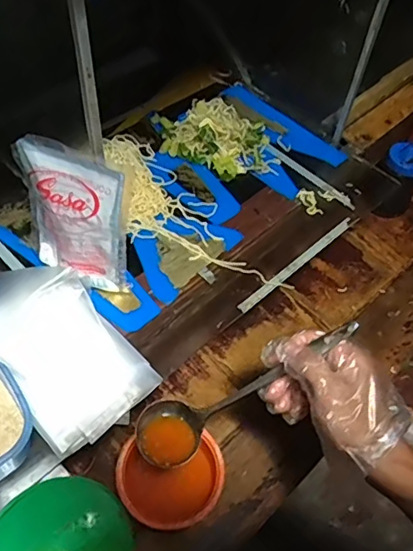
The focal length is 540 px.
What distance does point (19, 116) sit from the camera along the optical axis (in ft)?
2.295

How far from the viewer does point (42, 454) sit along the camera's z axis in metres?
0.484

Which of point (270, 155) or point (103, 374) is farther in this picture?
point (270, 155)

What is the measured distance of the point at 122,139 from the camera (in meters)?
0.698

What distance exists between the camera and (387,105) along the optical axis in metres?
0.818

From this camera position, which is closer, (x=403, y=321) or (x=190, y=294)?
(x=190, y=294)

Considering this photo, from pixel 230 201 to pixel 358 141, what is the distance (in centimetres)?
23.1

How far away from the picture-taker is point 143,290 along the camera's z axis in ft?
1.940

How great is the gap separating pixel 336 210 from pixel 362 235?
15.7cm

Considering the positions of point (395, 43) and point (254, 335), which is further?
point (395, 43)

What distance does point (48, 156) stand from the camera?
48.9cm

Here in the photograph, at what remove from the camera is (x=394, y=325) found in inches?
29.69

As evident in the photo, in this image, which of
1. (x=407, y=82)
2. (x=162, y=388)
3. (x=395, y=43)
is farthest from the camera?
(x=395, y=43)

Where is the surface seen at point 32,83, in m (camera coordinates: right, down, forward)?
(-0.224, -0.248, 0.687)

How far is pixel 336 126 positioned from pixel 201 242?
29.0cm

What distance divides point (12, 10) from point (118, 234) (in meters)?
0.324

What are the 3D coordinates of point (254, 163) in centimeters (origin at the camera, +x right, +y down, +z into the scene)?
(6.4, -15.0, 71.5)

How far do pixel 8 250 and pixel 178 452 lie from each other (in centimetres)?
29.9

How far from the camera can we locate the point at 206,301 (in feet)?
1.953

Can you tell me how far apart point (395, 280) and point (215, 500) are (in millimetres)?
429

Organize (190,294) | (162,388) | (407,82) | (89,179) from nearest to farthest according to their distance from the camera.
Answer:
(89,179), (190,294), (162,388), (407,82)

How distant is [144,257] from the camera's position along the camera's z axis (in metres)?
0.614

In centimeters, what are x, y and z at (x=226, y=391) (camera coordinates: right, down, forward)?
(2.5, 14.5, 67.5)
